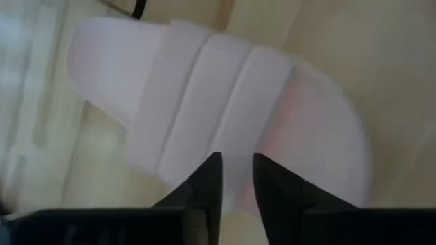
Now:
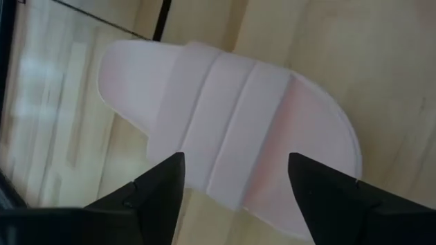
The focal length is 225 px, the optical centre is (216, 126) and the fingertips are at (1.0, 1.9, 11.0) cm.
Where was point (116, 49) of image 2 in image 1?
[89, 27]
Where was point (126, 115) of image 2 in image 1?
[101, 104]
